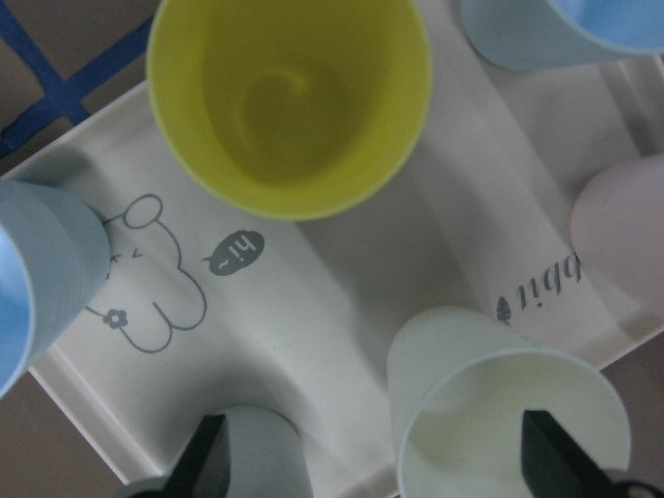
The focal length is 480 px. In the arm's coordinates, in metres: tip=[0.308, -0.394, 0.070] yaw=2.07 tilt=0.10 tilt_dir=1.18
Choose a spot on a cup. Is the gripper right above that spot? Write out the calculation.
Cup: pixel (473, 451)
Spot straight below the gripper: (351, 345)
Offset right in the picture ≈ 0.051 m
Offset up in the picture ≈ -0.039 m
Picture right, in the arm's axes = (cos(yaw), sin(yaw)) = (cos(2.07), sin(2.07)) = (-0.479, 0.878)
Picture up, in the arm's axes = (-sin(yaw), cos(yaw)) = (-0.878, -0.479)
Move = offset right × picture right + offset up × picture up = 0.051 × (-0.479, 0.878) + (-0.039) × (-0.878, -0.479) = (0.010, 0.063) m
Target = tip + move = (0.308, -0.394) + (0.010, 0.063) = (0.318, -0.331) m
Distance to move = √(0.010² + 0.063²) = 0.064 m
Lined up (within 0.02 m)? 0.064 ≥ 0.02, so no
